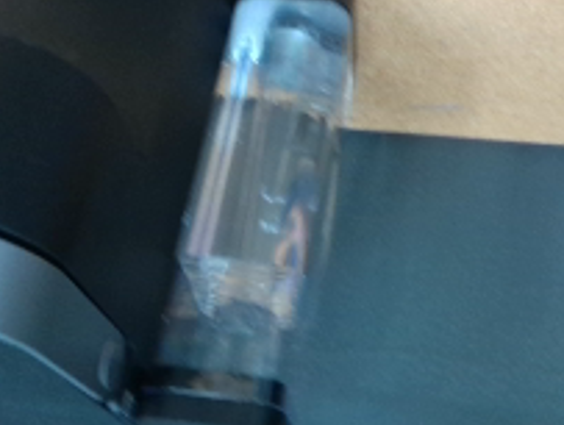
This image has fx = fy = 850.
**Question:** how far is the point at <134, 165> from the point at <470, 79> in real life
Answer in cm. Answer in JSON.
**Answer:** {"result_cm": 33.0}

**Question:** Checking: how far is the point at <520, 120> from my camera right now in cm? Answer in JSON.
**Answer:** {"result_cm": 68.5}

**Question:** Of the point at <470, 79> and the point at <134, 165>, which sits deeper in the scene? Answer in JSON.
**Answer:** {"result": "point at <470, 79>"}

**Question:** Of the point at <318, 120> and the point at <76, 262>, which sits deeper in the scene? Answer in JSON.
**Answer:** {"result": "point at <318, 120>"}

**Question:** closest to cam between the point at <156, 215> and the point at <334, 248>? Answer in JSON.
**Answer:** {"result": "point at <156, 215>"}

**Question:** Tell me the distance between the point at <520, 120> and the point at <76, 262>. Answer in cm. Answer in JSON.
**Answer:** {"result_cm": 44.6}

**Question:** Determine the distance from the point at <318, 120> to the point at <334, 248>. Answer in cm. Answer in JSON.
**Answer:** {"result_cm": 18.4}

